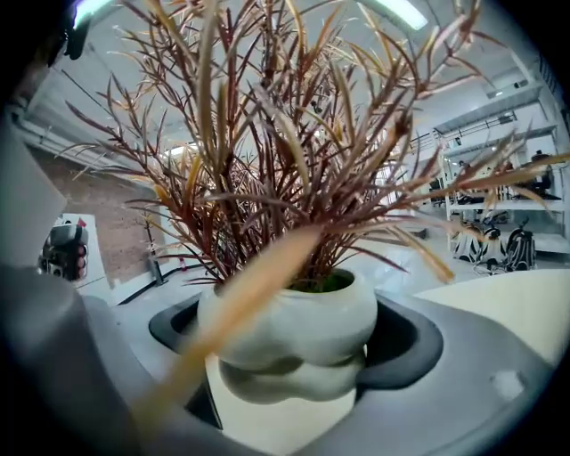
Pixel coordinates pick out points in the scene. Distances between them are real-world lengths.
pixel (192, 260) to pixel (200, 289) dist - 1.94 metres.
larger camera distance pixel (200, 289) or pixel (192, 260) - Pixel (192, 260).
